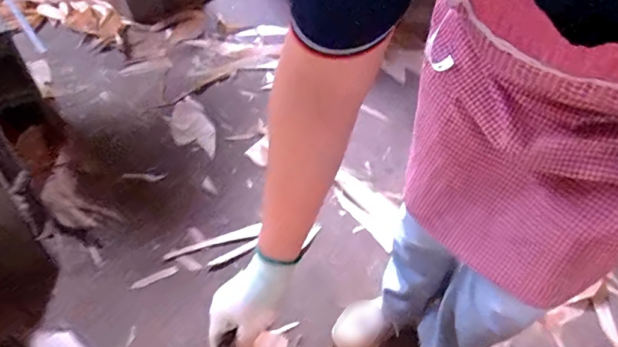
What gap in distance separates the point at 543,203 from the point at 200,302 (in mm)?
818

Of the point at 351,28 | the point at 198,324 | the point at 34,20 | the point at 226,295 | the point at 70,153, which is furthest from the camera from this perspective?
the point at 34,20

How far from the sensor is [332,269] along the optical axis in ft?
3.79

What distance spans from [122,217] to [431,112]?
0.96 metres

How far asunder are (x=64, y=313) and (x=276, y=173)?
2.927 ft

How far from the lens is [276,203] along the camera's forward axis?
43.1 centimetres

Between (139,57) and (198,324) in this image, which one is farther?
(139,57)

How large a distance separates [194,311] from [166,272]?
136 millimetres

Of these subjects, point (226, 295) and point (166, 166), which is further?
point (166, 166)

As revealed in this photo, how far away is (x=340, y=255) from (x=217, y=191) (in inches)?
16.19

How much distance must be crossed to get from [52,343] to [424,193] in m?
0.89

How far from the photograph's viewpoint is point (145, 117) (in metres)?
1.49

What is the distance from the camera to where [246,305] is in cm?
47.2

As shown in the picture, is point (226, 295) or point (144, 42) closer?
point (226, 295)

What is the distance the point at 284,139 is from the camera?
417mm

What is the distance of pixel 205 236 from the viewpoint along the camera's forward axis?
1.20m

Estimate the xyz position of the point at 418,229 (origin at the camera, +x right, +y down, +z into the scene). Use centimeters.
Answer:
(18.9, 9.7, 74.6)

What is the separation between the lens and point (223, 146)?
4.643 ft

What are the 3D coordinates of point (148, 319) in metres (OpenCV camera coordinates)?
(-0.386, 0.352, 1.043)

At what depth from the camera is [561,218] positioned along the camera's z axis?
1.831 ft

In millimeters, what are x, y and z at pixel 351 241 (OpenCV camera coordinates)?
(118, 188, 1205)

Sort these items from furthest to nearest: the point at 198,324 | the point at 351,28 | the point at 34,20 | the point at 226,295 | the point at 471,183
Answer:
the point at 34,20 > the point at 198,324 > the point at 471,183 > the point at 226,295 > the point at 351,28

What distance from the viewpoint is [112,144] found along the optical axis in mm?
1373
